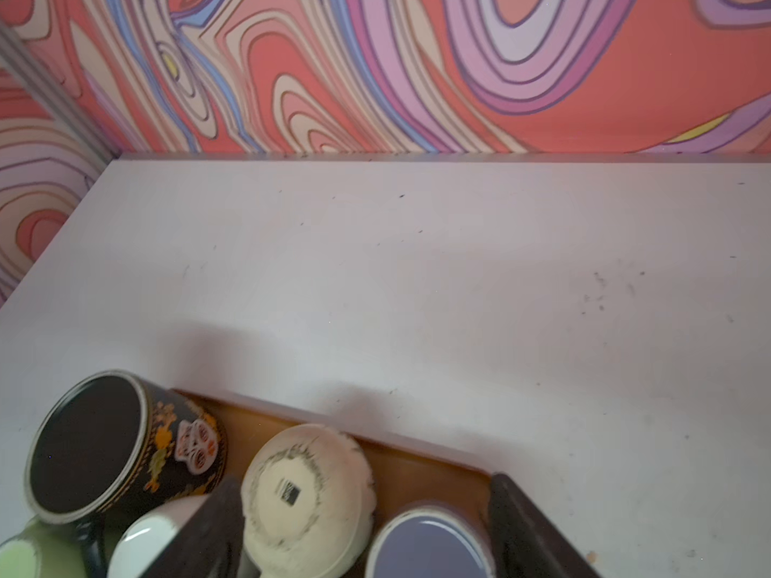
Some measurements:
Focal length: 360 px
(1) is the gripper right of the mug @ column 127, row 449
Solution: Yes
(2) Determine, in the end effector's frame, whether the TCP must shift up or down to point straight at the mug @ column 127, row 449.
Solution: Down
